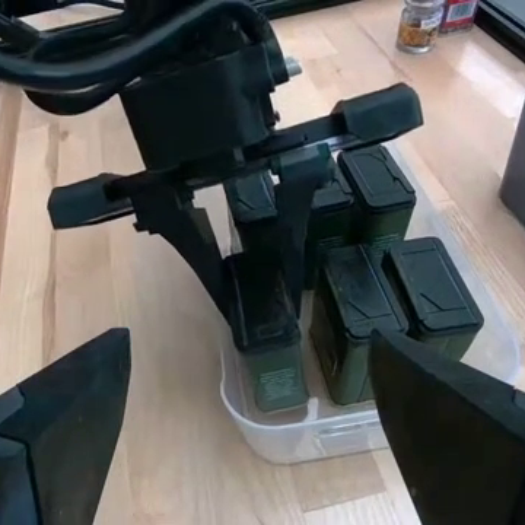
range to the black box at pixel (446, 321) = 22.0 centimeters.
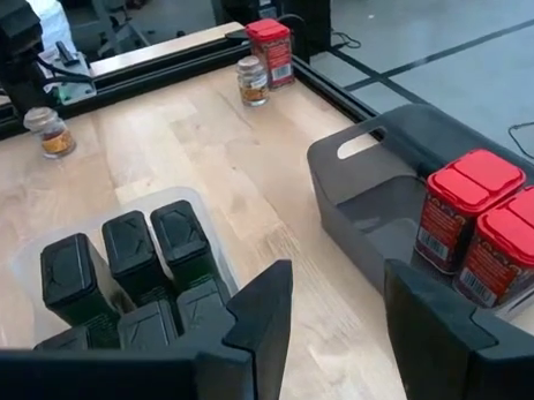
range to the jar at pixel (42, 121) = 45.6 centimeters.
